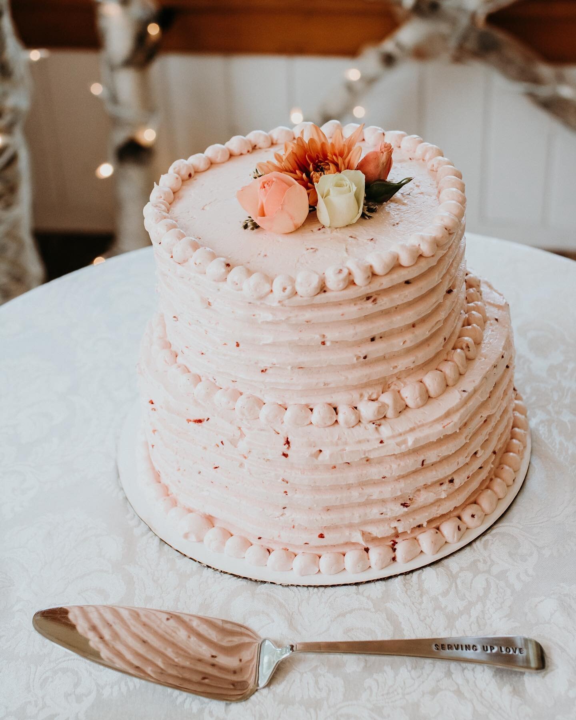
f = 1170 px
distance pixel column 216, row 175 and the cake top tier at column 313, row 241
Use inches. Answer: 4.4 inches
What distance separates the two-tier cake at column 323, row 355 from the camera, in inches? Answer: 24.2 inches
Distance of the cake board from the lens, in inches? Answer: 26.0 inches
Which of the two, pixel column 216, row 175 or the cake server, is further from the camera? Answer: pixel column 216, row 175
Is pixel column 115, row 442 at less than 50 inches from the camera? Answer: yes
